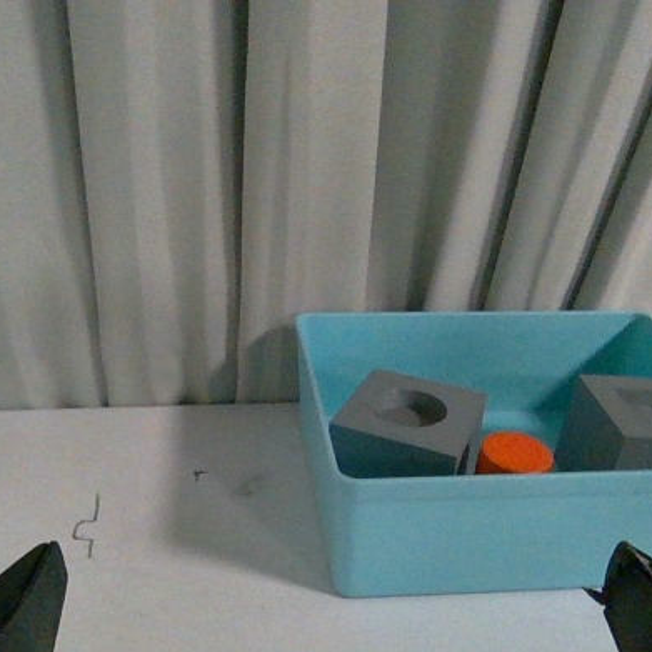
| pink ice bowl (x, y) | not in this picture |
| the box at pixel 512,534 approach depth from the gripper tips | 23.3 centimetres |
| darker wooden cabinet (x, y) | not in view |
